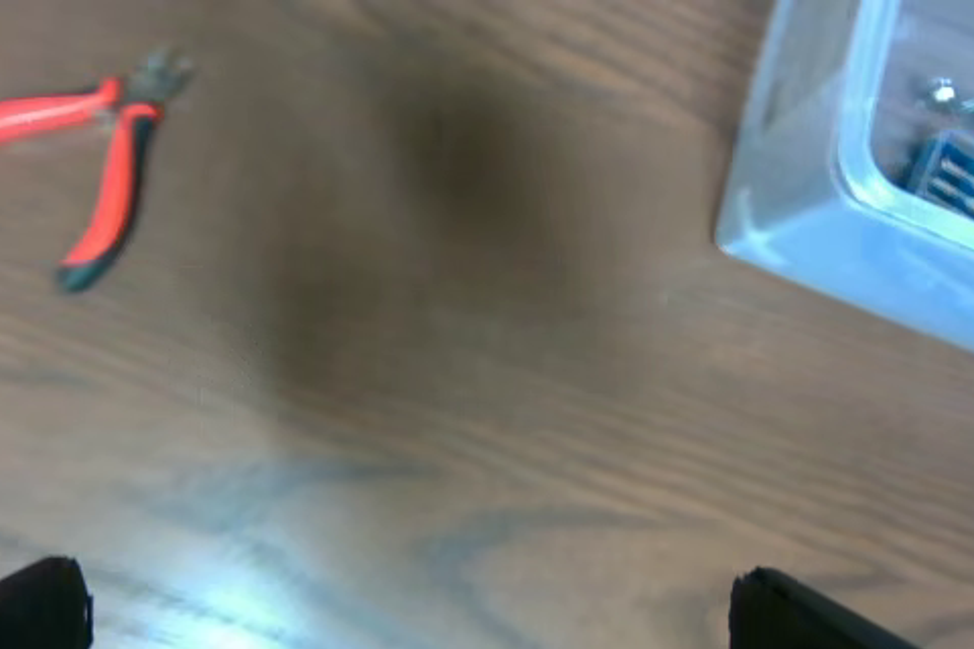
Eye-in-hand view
- Which way should I jog the tool to line it up with the container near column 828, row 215, left or right?
- Right
- On which side, left or right, of the fingers is the red pliers?
- Left
- Along the gripper's pointing direction, would the red pliers lie beyond a 36 centimetres advance? Answer yes or no.
- No
